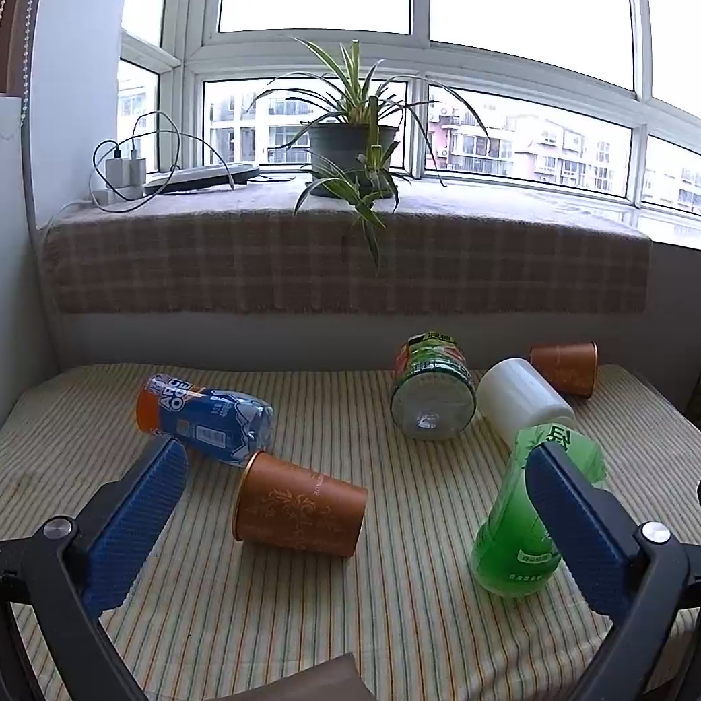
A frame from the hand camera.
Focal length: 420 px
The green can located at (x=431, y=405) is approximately 7 cm in width.
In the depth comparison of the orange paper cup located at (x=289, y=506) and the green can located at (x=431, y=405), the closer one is the orange paper cup.
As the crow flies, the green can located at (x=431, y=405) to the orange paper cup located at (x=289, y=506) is 18 cm.
